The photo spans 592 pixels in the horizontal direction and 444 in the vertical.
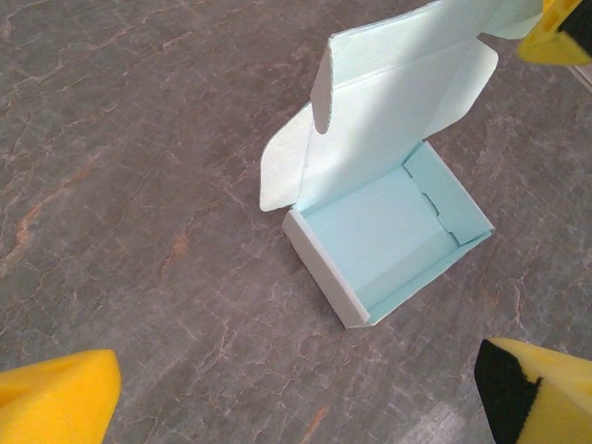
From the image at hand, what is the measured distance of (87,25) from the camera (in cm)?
35.0

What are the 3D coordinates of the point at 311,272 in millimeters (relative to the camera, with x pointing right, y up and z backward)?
(16, -41, -302)

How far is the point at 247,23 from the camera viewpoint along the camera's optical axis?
1.300ft

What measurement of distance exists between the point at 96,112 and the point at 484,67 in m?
0.32

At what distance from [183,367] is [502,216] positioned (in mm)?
336

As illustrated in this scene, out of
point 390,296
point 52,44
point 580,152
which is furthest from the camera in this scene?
point 580,152

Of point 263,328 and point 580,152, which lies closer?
point 263,328

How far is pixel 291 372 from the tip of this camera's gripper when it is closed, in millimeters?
198

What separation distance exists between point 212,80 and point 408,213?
0.23 m

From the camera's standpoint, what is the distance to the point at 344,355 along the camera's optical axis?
288 mm

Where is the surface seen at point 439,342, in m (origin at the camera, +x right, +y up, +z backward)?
(0.127, -0.102, -0.309)

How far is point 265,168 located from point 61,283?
176 mm

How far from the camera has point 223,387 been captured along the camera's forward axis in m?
0.26

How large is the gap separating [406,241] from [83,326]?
27.2 cm

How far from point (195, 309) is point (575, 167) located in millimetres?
455

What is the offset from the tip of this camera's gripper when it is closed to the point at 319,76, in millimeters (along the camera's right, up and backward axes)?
(13, 108, -87)

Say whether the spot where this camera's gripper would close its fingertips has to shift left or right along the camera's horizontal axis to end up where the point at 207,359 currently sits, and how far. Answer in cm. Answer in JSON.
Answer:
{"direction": "left", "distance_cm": 6.3}

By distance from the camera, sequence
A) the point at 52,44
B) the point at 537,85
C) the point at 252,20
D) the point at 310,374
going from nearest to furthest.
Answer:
the point at 310,374 < the point at 52,44 < the point at 252,20 < the point at 537,85

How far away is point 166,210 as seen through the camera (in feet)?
0.98

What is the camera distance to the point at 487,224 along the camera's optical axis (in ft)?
1.03

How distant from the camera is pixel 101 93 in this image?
326 millimetres

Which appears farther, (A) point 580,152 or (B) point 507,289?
(A) point 580,152

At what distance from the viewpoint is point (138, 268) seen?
0.913ft

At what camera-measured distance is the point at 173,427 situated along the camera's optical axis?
0.25 meters

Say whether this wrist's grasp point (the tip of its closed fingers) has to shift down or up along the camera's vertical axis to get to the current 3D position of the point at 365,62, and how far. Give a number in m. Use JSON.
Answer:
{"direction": "up", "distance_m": 0.118}

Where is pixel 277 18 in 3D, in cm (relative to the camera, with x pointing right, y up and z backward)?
(-1.5, 23.2, -40.9)
